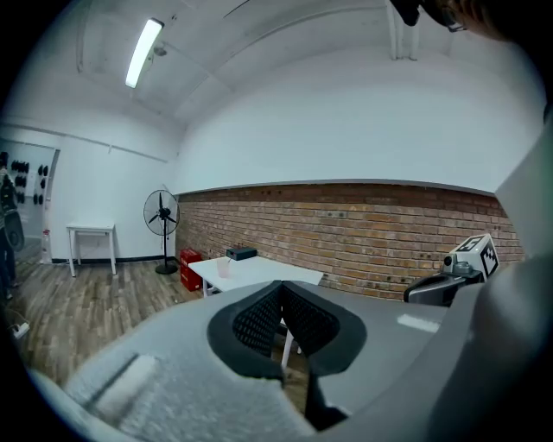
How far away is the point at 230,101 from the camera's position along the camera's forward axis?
147.7 centimetres

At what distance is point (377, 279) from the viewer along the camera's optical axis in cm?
72.1

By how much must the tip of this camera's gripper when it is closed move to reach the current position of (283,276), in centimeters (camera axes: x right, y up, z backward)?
(2.9, -32.9, -70.7)

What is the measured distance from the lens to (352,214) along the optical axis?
0.844 m

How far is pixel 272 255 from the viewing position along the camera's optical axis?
1136mm

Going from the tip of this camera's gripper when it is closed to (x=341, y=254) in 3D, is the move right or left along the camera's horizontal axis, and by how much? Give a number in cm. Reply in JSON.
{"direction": "right", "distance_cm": 44.6}

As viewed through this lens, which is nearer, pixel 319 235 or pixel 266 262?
pixel 319 235

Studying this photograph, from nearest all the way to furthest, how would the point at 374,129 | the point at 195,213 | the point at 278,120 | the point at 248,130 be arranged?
the point at 374,129 < the point at 278,120 < the point at 248,130 < the point at 195,213

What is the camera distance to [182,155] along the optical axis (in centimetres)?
211.2

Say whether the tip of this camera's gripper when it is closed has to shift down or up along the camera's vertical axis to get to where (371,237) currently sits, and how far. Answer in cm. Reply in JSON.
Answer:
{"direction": "down", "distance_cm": 7.5}

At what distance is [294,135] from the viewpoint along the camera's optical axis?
944 mm

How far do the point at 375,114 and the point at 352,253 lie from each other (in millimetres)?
1010

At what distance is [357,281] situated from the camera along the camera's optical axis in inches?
31.02

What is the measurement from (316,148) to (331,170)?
20.5 cm

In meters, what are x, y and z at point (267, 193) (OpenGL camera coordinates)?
(-0.101, 0.237, -1.208)

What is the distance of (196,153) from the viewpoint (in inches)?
69.96

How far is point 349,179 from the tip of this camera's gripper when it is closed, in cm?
84.9

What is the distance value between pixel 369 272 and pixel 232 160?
1602mm

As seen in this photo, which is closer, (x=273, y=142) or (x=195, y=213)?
(x=273, y=142)

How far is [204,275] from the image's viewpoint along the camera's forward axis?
67.6 cm

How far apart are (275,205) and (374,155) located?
2.784 feet

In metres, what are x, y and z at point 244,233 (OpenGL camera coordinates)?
(-0.353, -0.151, -1.318)

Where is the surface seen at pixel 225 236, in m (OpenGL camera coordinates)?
(-0.612, -0.212, -1.458)

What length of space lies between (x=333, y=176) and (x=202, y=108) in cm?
274.2

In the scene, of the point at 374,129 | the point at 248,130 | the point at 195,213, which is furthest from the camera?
the point at 195,213

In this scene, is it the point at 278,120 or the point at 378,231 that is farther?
the point at 278,120

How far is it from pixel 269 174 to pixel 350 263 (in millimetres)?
922
